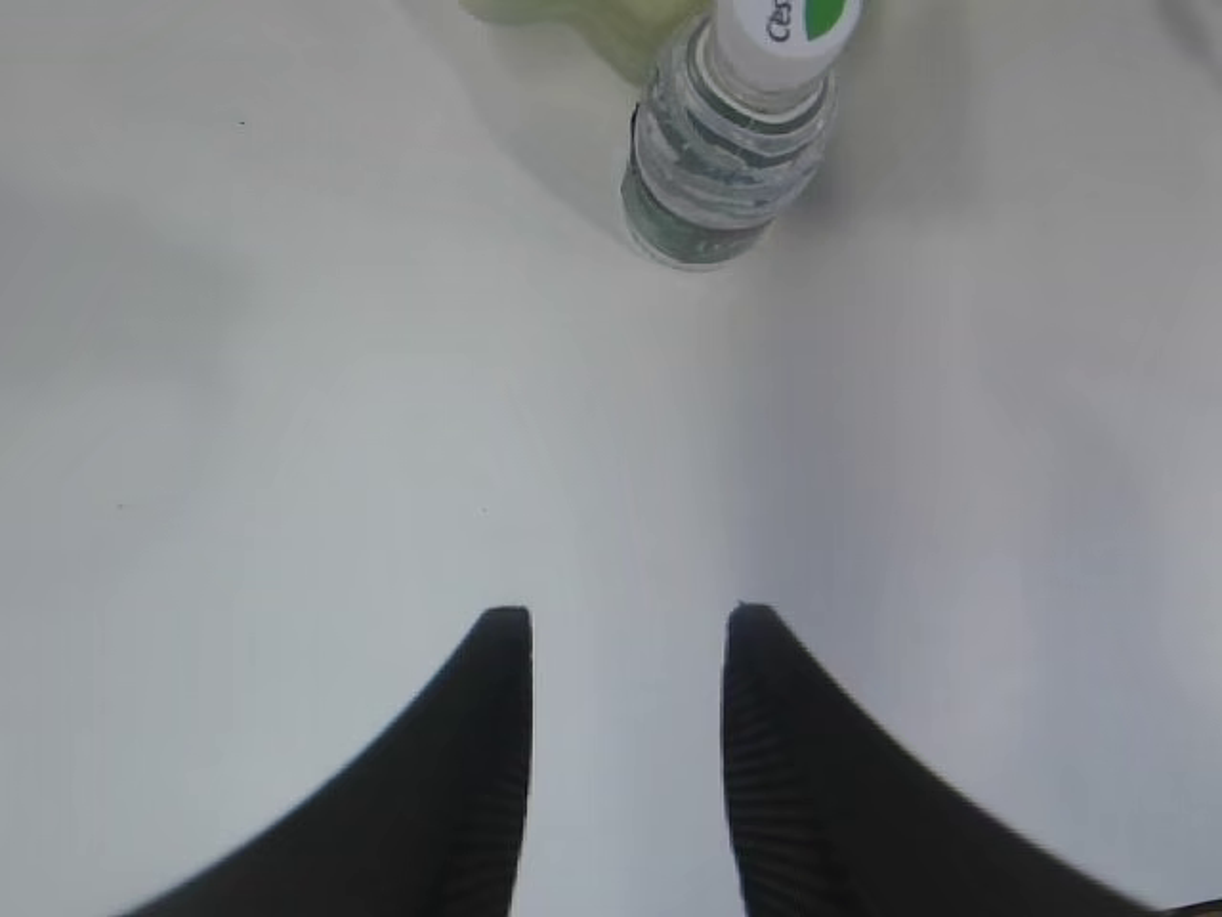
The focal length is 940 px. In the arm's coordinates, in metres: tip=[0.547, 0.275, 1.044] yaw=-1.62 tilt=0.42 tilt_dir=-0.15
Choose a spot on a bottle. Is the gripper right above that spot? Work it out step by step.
Bottle: pixel (736, 113)
Spot straight below the gripper: (589, 543)
Gap right in the picture ≈ 0.035 m
Gap up in the picture ≈ 0.126 m
Picture right, in the arm's axes = (cos(yaw), sin(yaw)) = (cos(-1.62), sin(-1.62)) = (-0.049, -0.999)
Picture up, in the arm's axes = (-sin(yaw), cos(yaw)) = (0.999, -0.049)
Move = gap right × picture right + gap up × picture up = 0.035 × (-0.049, -0.999) + 0.126 × (0.999, -0.049) = (0.124, -0.041) m
Target = tip + move = (0.547, 0.275) + (0.124, -0.041) = (0.671, 0.234) m
Distance to move = √(0.124² + (-0.041)²) = 0.131 m
Lined up (within 0.02 m)? 0.131 ≥ 0.02, so no
